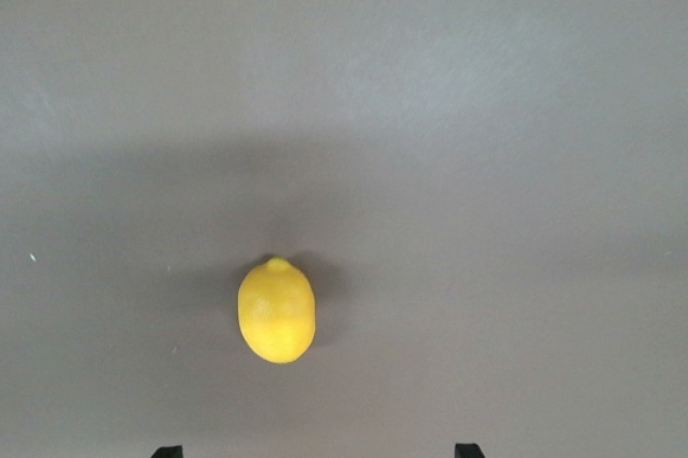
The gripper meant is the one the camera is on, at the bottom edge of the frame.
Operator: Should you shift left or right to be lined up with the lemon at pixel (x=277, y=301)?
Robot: left
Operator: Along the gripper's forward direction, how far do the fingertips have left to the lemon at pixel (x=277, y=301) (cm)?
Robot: 20.2 cm
